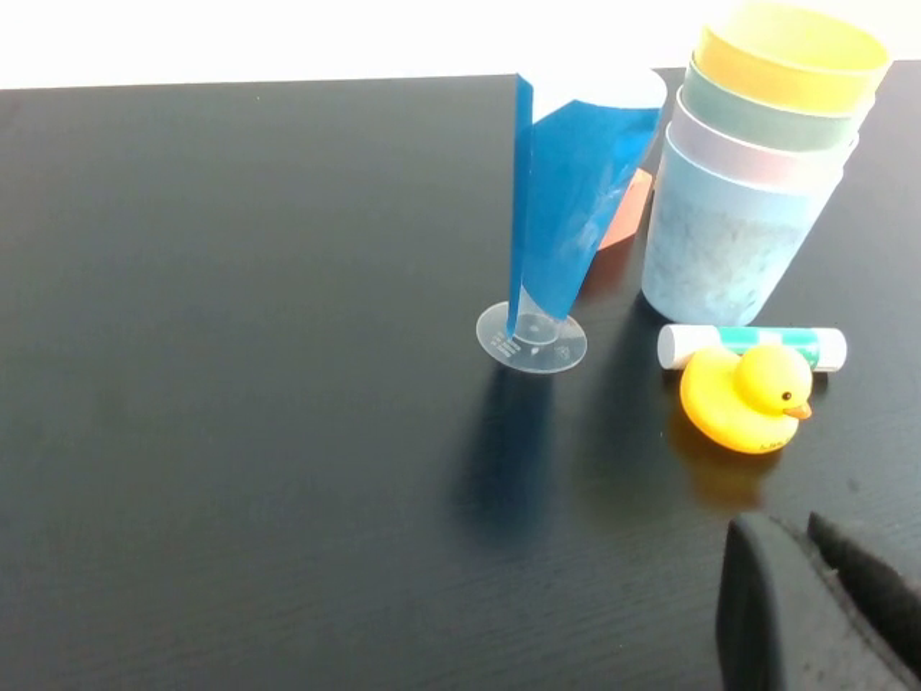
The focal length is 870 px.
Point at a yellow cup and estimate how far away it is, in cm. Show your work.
Pixel: (803, 68)
Edges: (704, 31), (879, 83)
Apparent span = √((879 − 704)² + (83 − 31)²) = 183 px
Physical span ≈ 7.1 cm
Depth = focal length × physical span / apparent span = 870 × 7.1 / 183 = 33.8 cm
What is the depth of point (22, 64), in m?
0.581
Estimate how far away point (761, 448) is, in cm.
37.1
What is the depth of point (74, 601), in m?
0.284
